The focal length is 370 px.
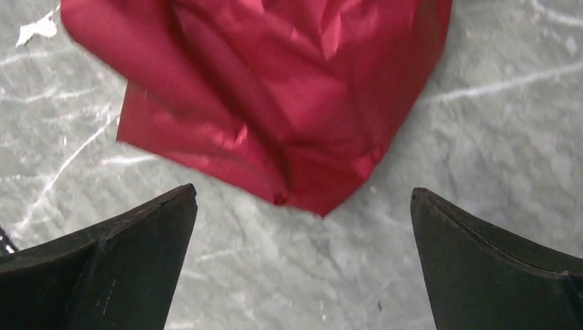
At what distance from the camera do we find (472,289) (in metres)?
0.09

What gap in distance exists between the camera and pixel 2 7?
0.25 m

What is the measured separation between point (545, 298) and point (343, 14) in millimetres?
122

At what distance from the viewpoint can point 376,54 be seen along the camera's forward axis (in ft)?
0.52

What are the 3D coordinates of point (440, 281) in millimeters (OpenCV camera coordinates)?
(46, 36, 112)

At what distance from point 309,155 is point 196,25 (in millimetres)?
80

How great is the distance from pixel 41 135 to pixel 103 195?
0.06m

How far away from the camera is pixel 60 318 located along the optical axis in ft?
0.25

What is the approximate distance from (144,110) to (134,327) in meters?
0.12

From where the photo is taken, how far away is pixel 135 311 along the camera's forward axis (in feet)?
0.35

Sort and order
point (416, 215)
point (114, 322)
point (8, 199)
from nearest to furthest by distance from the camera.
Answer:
point (114, 322) → point (416, 215) → point (8, 199)

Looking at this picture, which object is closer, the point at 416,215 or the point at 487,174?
the point at 416,215

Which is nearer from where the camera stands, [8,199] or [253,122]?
[253,122]

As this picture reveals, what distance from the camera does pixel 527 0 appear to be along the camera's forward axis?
190 millimetres

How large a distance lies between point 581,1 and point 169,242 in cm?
23.5

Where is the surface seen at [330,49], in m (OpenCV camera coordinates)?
(0.016, -0.048, 0.150)

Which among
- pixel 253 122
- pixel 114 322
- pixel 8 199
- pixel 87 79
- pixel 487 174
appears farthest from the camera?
pixel 8 199

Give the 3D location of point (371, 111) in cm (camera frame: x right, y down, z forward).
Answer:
(3.9, -2.6, 17.6)

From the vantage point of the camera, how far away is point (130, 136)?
21.2cm

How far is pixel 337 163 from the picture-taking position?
0.634 ft

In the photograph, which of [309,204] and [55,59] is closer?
[309,204]

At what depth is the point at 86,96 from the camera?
0.839ft

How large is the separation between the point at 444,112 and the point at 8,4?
292 millimetres
